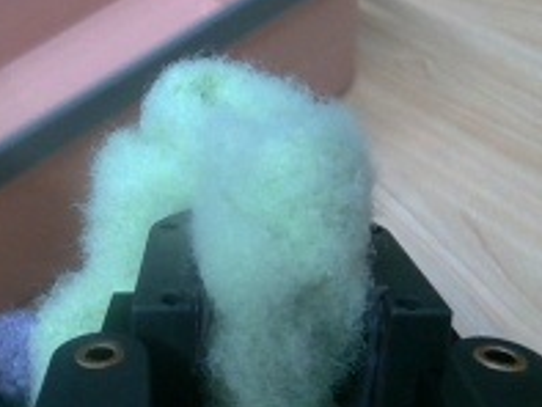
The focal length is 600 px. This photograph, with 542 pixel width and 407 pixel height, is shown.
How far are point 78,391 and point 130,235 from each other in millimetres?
33

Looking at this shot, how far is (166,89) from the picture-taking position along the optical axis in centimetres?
8.7

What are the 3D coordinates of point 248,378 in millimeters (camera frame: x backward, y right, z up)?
(-76, -3, -22)

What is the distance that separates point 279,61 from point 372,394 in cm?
20.5

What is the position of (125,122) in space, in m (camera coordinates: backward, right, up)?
(-0.222, -0.055, 0.030)

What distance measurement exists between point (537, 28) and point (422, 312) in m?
0.296

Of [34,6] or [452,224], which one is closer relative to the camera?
[452,224]

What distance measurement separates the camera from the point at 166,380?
7.2 centimetres

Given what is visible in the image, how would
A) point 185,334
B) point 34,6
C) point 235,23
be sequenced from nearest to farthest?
point 185,334, point 235,23, point 34,6

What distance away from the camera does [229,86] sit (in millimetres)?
86

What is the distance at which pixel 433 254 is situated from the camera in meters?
0.253

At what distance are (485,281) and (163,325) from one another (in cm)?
19.7

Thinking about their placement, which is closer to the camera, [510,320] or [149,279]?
[149,279]

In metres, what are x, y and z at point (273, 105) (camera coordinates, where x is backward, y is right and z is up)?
(-0.082, 0.000, 0.013)

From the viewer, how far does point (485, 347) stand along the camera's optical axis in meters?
0.074

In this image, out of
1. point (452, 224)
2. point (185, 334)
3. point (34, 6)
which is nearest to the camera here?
point (185, 334)

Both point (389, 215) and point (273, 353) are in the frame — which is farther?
point (389, 215)

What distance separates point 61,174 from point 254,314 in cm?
17.0

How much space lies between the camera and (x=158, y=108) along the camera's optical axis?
0.087 metres

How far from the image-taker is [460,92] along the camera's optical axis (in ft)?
1.007

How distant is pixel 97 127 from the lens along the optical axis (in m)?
0.217

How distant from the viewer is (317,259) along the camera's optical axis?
74 millimetres

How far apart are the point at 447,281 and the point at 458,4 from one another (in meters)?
0.179
